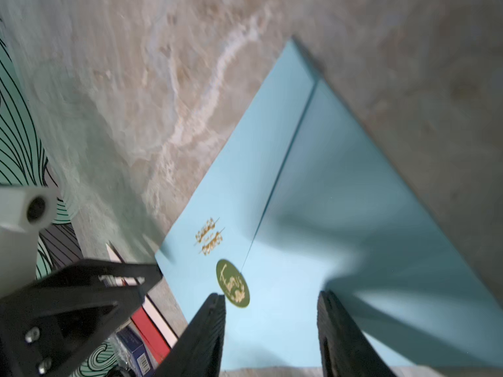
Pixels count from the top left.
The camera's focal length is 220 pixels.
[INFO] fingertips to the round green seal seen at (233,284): 5.1 cm
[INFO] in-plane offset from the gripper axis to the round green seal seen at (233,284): left 2.2 cm, down 3.0 cm
